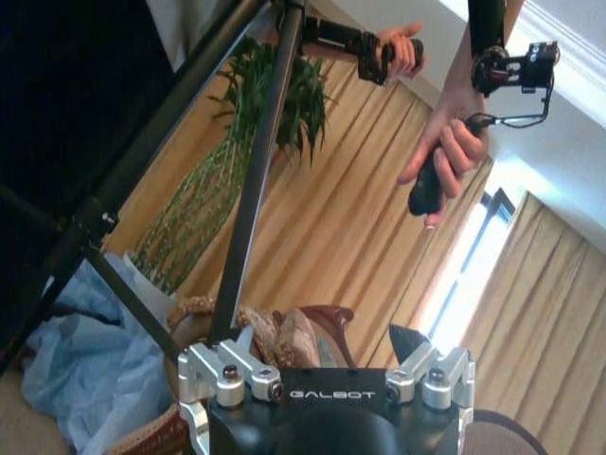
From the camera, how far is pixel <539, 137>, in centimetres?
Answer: about 219.4 cm
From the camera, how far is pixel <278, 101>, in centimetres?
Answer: about 45.3 cm
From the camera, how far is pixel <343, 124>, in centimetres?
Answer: about 259.4 cm
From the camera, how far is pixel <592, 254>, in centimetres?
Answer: about 246.4 cm
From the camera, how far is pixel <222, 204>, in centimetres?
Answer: about 182.4 cm
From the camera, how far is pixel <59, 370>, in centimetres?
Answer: about 107.6 cm
